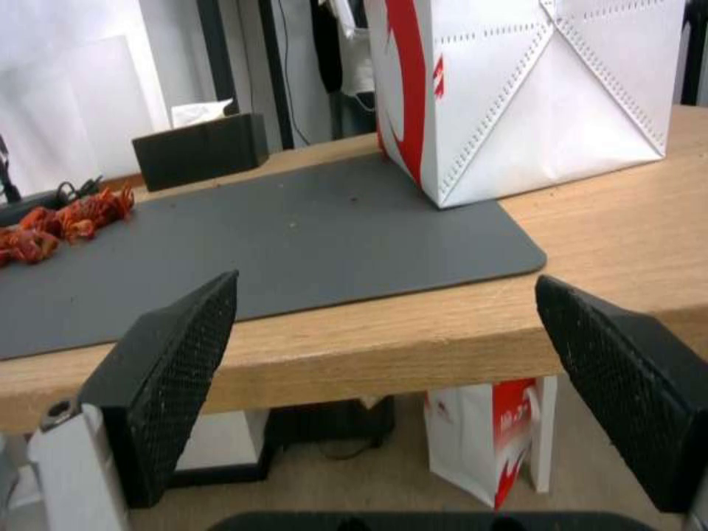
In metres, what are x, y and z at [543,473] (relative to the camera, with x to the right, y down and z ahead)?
(0.492, 0.396, 0.922)

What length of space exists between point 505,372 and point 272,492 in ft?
3.603

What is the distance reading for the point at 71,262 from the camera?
1.255ft

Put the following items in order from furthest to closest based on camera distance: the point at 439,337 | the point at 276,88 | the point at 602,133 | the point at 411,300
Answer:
the point at 276,88, the point at 602,133, the point at 411,300, the point at 439,337

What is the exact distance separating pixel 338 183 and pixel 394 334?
0.297m

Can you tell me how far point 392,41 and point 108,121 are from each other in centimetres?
74.8

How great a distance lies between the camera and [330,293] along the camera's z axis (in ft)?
0.711

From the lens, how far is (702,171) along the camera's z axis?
0.883 feet

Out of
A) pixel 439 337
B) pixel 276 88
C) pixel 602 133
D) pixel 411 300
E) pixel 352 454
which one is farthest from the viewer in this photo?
pixel 276 88

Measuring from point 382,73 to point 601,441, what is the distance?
107.6 cm

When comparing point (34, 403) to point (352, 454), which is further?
point (352, 454)

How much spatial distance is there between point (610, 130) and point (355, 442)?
3.462 ft

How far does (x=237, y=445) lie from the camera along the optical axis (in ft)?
3.632

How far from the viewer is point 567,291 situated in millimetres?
101

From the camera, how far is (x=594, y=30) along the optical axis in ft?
0.894

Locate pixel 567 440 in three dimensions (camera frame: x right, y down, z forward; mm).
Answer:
(626, 376, 1043)

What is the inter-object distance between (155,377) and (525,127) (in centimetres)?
29.4

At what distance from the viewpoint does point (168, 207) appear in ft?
1.738

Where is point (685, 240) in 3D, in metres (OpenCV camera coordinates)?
(0.181, -0.013, 0.193)

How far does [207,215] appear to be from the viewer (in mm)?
438

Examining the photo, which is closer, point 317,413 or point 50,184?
point 50,184

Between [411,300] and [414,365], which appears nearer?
[414,365]

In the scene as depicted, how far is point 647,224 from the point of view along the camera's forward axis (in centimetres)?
21.5
